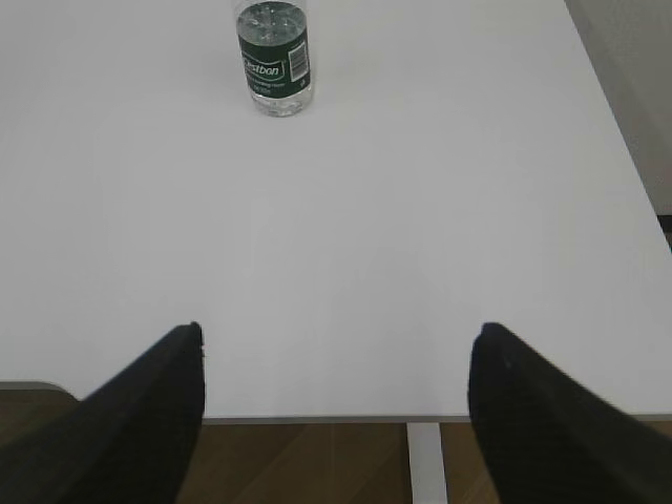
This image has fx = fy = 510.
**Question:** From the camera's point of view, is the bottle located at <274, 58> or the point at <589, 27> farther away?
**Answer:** The point at <589, 27>.

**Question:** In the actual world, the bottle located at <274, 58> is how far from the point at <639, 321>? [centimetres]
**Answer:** 33.1 cm.

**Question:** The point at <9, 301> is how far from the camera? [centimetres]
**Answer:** 36.6 cm.

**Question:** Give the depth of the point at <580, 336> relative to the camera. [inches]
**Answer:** 13.7 in.

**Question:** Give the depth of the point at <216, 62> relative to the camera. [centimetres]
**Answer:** 51.2 cm.

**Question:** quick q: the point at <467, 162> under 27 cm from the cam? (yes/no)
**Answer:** No.

